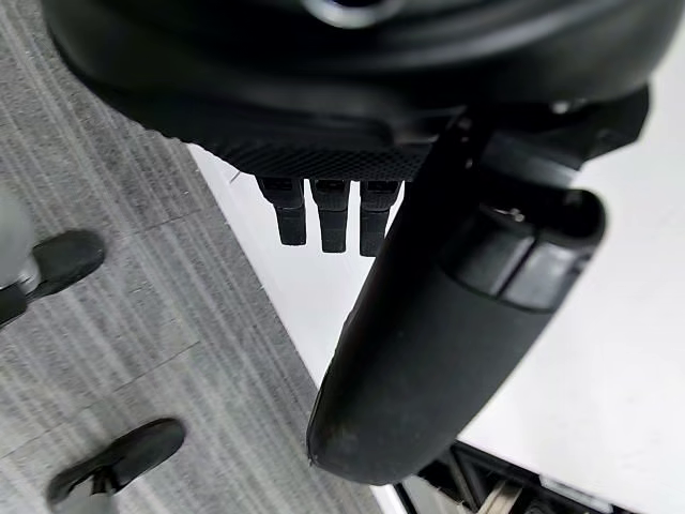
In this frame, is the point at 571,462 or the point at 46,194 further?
the point at 46,194

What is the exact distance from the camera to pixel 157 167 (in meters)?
0.552

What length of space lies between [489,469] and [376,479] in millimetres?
384

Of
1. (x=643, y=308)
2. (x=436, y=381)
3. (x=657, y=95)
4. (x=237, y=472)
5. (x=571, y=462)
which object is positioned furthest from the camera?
(x=237, y=472)

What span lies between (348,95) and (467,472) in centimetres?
48.2

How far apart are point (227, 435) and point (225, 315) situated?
22.4cm

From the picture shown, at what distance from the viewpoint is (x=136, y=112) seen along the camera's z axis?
5.0cm

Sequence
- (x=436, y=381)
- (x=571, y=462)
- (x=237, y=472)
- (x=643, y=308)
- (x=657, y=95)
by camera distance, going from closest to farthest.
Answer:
(x=436, y=381)
(x=657, y=95)
(x=643, y=308)
(x=571, y=462)
(x=237, y=472)

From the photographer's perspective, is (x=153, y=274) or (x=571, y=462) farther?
(x=153, y=274)

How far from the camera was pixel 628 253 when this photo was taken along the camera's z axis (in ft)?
0.558

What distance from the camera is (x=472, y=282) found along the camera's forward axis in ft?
0.134

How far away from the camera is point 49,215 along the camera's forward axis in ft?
1.551

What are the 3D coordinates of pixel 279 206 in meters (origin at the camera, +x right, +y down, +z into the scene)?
(-0.034, -0.029, 0.139)

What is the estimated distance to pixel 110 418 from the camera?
0.504m

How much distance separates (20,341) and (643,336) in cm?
70.5

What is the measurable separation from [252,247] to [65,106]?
1.136 ft

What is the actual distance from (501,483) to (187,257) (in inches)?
22.75

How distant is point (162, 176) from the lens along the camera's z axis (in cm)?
55.4

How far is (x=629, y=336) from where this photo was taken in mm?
189

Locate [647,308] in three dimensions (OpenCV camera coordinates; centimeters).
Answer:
(16.0, 2.1, 17.6)

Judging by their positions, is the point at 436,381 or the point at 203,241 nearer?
the point at 436,381

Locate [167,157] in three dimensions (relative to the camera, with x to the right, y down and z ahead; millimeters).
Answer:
(-334, -199, 560)

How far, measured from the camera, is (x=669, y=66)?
0.126 meters
